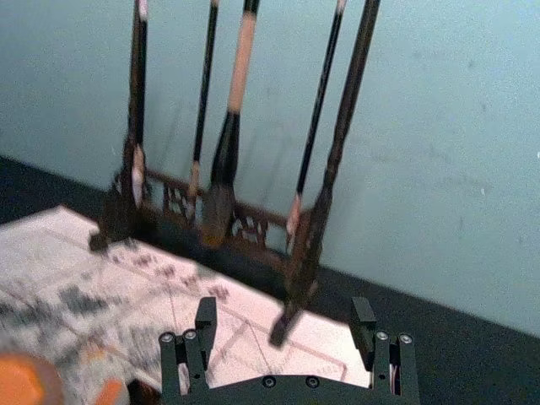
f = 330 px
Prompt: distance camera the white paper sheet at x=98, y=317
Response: 30.3cm

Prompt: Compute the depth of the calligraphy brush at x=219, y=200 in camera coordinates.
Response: 32.4cm

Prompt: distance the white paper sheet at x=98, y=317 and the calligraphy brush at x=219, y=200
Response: 15.5cm

